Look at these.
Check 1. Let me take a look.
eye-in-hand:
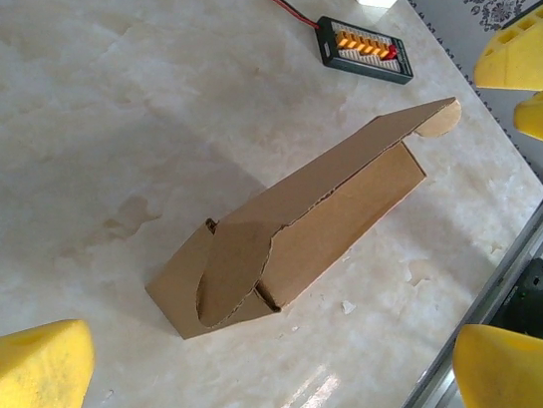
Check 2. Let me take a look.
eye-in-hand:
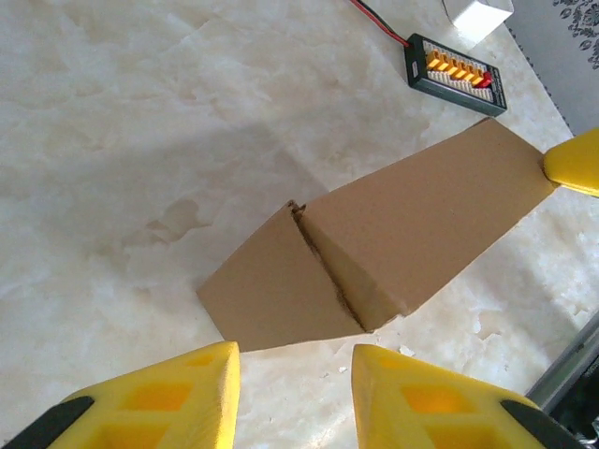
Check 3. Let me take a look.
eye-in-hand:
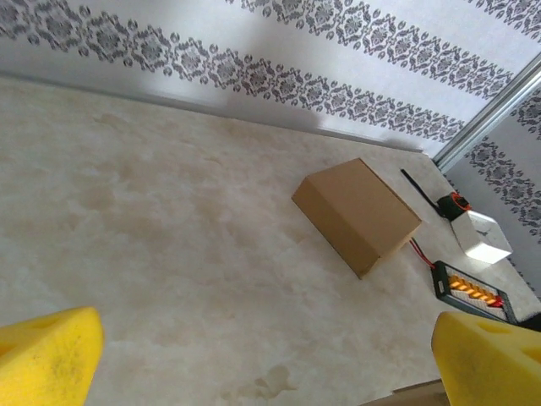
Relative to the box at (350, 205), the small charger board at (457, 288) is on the right in the image.
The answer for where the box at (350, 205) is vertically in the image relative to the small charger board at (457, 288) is up.
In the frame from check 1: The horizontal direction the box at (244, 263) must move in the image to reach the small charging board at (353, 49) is right.
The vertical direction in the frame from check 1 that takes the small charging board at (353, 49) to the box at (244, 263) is down.
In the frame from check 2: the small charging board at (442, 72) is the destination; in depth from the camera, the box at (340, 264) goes farther
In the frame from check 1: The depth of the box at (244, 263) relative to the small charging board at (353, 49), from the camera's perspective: closer.
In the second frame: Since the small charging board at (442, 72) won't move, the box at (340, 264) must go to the right in the image to meet it.
